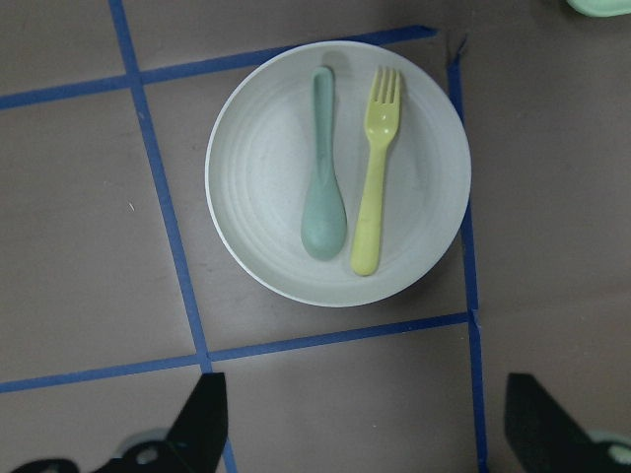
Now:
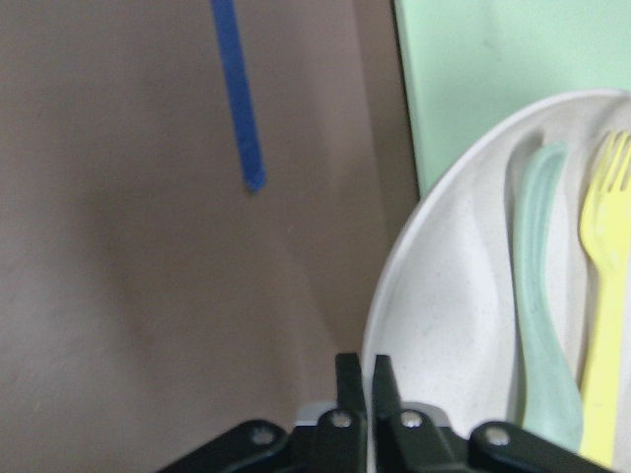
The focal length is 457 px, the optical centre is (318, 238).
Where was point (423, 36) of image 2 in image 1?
out of view
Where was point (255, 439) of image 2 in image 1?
on the gripper
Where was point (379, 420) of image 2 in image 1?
on the gripper
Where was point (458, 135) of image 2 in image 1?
out of view
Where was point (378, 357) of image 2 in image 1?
on the gripper
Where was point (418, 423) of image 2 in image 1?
on the gripper
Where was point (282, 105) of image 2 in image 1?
out of view
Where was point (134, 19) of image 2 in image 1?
out of view
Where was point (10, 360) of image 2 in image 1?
out of view
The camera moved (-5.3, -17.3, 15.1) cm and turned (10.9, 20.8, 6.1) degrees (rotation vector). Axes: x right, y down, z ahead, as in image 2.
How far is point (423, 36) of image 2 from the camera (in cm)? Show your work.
Match in image 1: out of view, so can't triangulate
Depth by eye ≈ 23.7 cm
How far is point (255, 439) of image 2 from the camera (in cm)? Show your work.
Match in image 1: it moves with the camera, so can't triangulate
Depth by eye ≈ 10.6 cm
